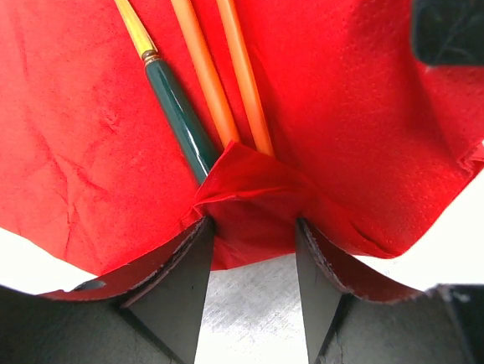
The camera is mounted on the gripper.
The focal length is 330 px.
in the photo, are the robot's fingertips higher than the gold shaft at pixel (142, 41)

No.

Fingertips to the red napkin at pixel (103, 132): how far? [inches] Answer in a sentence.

The gap from the gripper tips to the red napkin at pixel (103, 132) is around 3.0 inches.

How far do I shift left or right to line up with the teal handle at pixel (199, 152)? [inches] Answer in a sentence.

For the fingers to line up with the teal handle at pixel (199, 152), the hand should shift 0.9 inches to the left.

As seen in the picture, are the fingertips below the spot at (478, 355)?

No.

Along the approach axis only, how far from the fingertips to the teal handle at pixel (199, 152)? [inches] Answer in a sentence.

Counting only the direction the gripper points, the teal handle at pixel (199, 152) is ahead of the jaw tips by 0.6 inches.

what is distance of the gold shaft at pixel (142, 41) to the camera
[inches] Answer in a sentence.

The distance from the camera to the gold shaft at pixel (142, 41) is 5.3 inches.

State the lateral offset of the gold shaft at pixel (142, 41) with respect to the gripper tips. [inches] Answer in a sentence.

The off-center distance of the gold shaft at pixel (142, 41) from the gripper centerline is 1.8 inches to the left.

